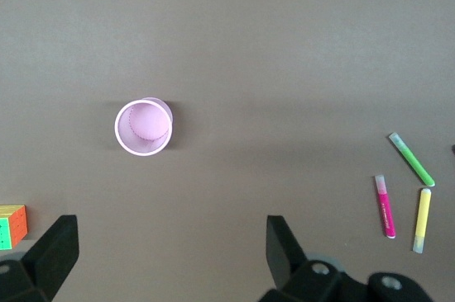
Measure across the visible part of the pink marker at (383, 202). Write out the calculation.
Actual size ≈ 13.2 cm
Opposite edges: (378, 175), (391, 238)
Size in the image = √((391 - 378)² + (238 - 175)²) = 64 px
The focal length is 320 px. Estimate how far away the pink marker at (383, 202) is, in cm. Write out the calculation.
Distance = focal length · actual size / size in the image = 320 · 13.2 / 64 = 66.0 cm
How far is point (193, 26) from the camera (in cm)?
58.0
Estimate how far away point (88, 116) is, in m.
0.60
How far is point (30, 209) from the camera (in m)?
0.62
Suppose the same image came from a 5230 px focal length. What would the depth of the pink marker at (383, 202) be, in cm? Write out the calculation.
Distance = focal length · actual size / size in the image = 5230 · 13.2 / 64 = 1078.7 cm
